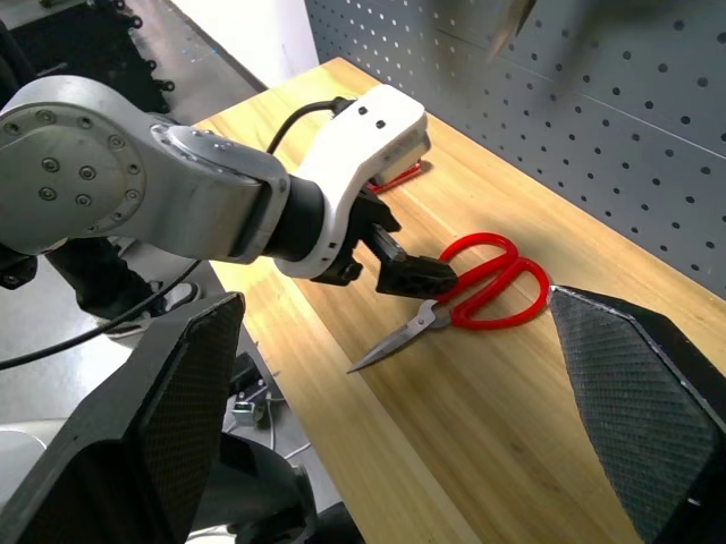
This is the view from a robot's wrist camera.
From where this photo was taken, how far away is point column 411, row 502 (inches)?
10.8 inches
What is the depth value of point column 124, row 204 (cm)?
19.4 centimeters
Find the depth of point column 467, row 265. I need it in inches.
15.0 inches
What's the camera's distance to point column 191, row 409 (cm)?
7.3 centimeters
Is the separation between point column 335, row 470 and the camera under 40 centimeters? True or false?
true
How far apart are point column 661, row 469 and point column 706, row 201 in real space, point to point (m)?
0.315 meters
